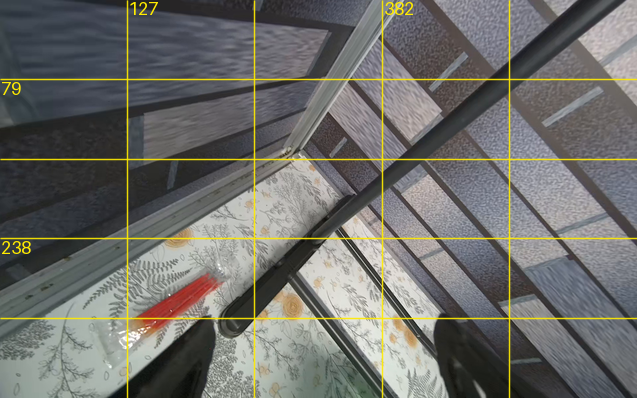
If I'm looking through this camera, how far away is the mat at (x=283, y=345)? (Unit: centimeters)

34.9

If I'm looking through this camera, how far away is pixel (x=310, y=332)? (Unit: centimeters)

38.2

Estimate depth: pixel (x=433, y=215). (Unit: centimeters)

53.9

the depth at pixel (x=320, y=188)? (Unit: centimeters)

57.2

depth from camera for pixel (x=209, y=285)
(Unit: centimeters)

32.8

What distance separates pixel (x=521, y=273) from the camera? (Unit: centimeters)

49.5

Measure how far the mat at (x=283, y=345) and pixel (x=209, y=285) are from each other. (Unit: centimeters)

14.4

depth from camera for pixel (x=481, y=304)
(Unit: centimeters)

57.5

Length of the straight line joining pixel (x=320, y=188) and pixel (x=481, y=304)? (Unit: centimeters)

49.9

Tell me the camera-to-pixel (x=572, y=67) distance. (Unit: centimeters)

33.2

